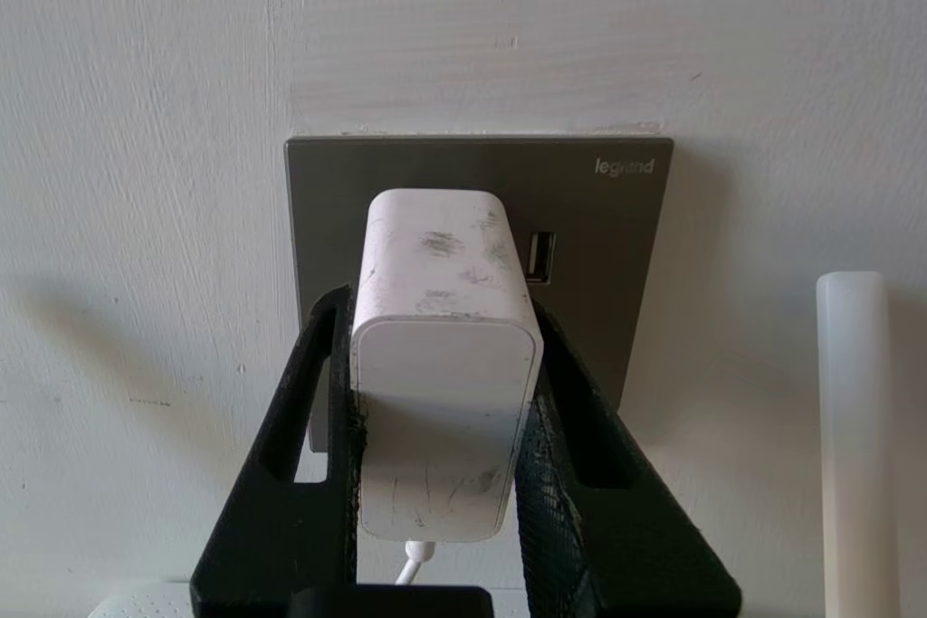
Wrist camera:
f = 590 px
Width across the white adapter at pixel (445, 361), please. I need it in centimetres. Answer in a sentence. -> A grasp on the white adapter at pixel (445, 361) requires a jaw opening of about 2.9 cm.
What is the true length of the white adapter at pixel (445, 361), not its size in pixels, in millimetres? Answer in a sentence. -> The true length of the white adapter at pixel (445, 361), not its pixel size, is 70 mm.
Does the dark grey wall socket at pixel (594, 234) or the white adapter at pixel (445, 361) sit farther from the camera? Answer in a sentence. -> Ranking the dark grey wall socket at pixel (594, 234) and the white adapter at pixel (445, 361) by depth, the farther comes out as the dark grey wall socket.
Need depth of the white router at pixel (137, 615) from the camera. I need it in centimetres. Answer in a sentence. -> Relative to the camera, the white router at pixel (137, 615) sits at a depth of 19.4 cm.
